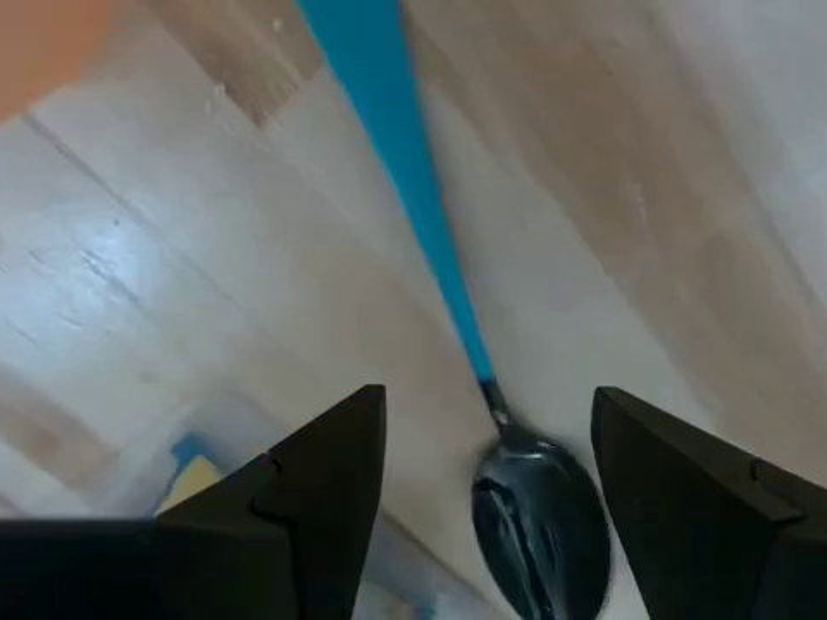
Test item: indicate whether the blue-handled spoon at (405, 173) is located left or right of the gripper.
Left

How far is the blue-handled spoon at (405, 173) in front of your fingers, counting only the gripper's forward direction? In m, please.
0.036 m

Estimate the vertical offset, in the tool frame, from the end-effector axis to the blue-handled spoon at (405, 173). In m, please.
Up by 0.040 m

